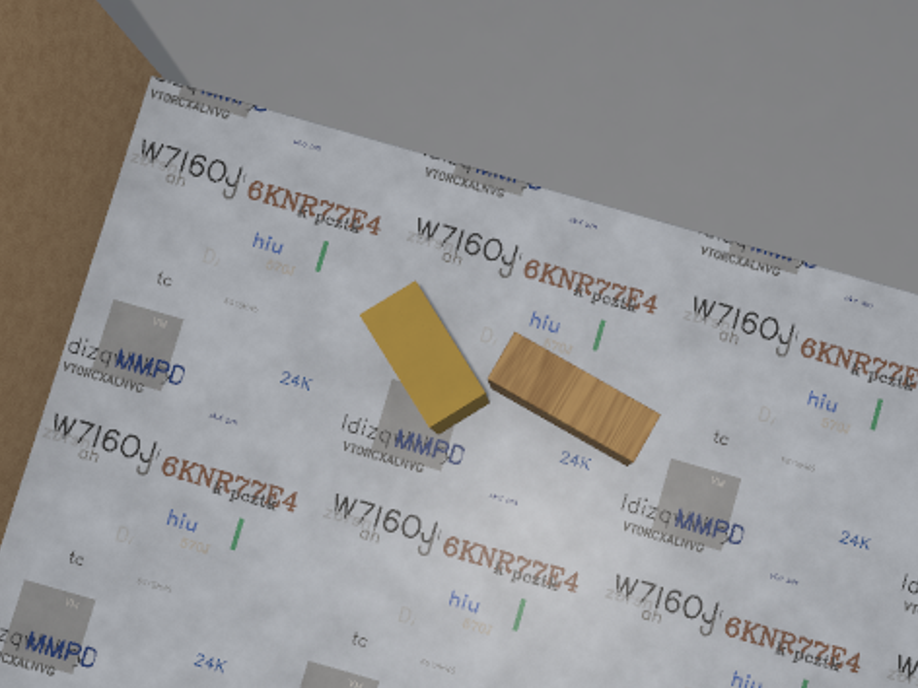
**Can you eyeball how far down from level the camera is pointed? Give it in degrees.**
80°

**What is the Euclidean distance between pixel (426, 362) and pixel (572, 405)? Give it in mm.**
162 millimeters

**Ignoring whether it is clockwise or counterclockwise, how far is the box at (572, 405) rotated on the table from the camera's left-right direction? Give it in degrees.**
30°

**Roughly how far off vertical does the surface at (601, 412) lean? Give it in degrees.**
90°

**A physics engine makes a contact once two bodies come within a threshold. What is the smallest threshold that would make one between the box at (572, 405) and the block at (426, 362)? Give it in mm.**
9 millimeters

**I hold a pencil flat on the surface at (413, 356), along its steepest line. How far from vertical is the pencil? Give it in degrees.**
90°

